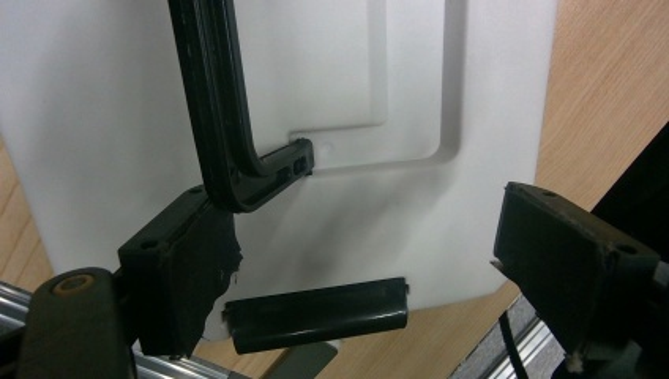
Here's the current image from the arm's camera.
The photo places the lid at a depth of 5 inches.
End to end, the black latch spans about 3 inches.
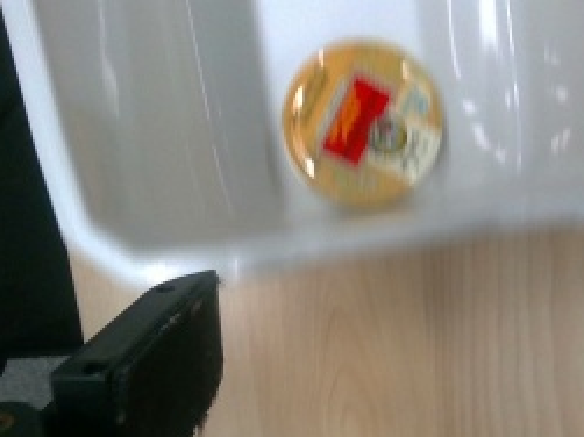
The photo places the tin at a depth of 9 inches.
